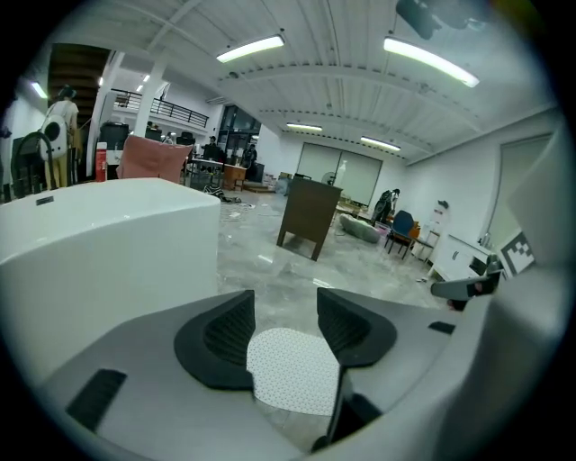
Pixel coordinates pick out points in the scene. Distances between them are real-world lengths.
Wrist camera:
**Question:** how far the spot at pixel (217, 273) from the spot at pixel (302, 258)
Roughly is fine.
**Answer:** approximately 81 centimeters

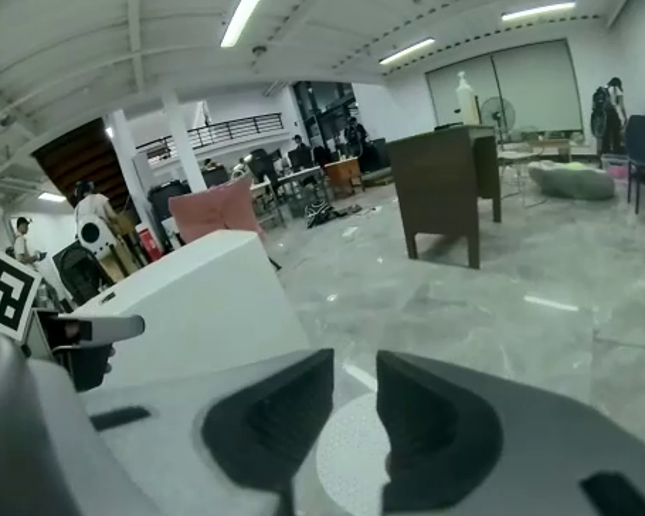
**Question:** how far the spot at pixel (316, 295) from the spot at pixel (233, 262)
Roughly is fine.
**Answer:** approximately 75 centimeters

